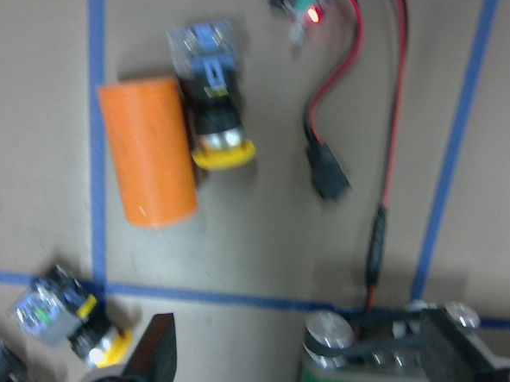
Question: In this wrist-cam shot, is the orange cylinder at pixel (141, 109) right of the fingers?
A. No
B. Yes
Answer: A

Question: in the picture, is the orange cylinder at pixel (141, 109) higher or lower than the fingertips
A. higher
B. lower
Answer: A

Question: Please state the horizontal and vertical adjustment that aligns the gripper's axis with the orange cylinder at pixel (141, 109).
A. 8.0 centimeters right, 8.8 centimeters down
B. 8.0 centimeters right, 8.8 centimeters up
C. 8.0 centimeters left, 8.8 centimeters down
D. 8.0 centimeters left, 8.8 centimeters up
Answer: D

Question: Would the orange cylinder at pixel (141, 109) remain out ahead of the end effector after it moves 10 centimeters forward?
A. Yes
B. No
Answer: B

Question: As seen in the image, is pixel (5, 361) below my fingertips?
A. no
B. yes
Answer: B

